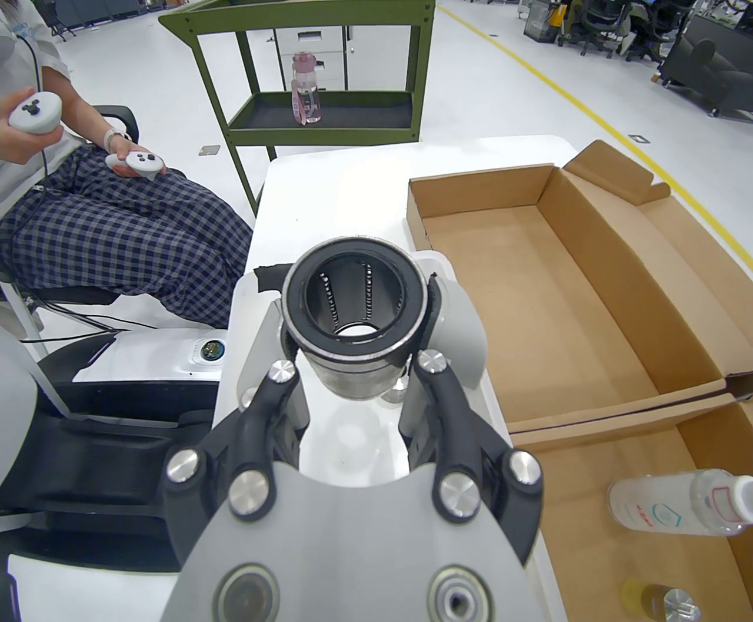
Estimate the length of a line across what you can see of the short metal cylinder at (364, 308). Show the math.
Actual size ≈ 5.3 cm
Endpoints: (302, 351), (421, 271)
Size in the image = √((421 − 302)² + (351 − 271)²) = 143 px
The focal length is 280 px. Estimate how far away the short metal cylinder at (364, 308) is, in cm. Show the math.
Distance = focal length × actual size / size in the image = 280 × 5.3 / 143 = 10.4 cm
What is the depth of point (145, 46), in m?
3.15
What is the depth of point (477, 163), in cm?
49.9
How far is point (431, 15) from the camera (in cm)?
64.3
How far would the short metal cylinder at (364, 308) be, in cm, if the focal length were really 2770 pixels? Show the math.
Distance = focal length × actual size / size in the image = 2770 × 5.3 / 143 = 102.7 cm
